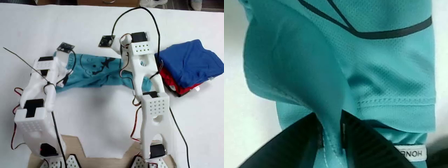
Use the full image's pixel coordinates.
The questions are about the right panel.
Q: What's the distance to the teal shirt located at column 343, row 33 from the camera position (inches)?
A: 5.5 inches
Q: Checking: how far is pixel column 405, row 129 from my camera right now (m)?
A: 0.156 metres
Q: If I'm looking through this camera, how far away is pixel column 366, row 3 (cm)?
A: 13.3 centimetres
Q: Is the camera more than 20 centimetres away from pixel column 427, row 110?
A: no
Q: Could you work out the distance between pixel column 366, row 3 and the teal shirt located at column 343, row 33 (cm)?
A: 2.0 centimetres
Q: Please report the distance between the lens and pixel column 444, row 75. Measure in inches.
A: 6.4 inches
